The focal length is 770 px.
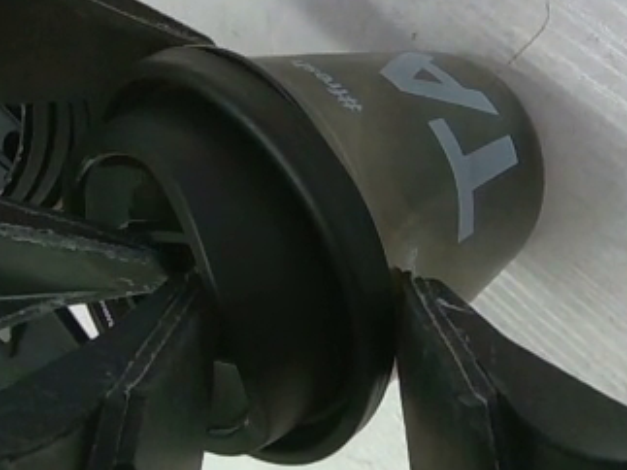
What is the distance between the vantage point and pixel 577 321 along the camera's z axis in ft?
0.707

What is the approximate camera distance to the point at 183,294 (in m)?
0.128

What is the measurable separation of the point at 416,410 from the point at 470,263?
0.060m

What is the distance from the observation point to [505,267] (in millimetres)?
226

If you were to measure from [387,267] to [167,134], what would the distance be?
45 mm

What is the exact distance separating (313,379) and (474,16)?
0.118 metres

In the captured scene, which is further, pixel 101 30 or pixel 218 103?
pixel 101 30

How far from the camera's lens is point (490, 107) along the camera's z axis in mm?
191

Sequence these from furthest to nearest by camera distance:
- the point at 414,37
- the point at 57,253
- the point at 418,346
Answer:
the point at 414,37
the point at 57,253
the point at 418,346

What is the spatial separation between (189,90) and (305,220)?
3.3cm

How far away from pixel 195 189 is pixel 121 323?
27mm

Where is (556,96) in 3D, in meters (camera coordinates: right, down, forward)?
(0.064, -0.036, 0.198)

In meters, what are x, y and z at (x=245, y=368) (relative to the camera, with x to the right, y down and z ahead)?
(-0.011, 0.022, 0.130)

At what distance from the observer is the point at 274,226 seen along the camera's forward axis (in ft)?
0.424

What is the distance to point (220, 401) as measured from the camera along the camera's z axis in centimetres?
14.6

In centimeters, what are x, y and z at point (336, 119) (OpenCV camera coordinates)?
(0.4, -2.2, 14.2)

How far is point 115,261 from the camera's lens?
0.472ft

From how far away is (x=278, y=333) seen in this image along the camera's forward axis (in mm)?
130

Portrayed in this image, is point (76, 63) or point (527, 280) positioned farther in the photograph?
point (527, 280)

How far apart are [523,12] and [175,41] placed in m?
0.091

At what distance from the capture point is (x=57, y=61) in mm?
180

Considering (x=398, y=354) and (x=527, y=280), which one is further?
(x=527, y=280)

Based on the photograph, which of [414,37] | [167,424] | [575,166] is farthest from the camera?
[414,37]
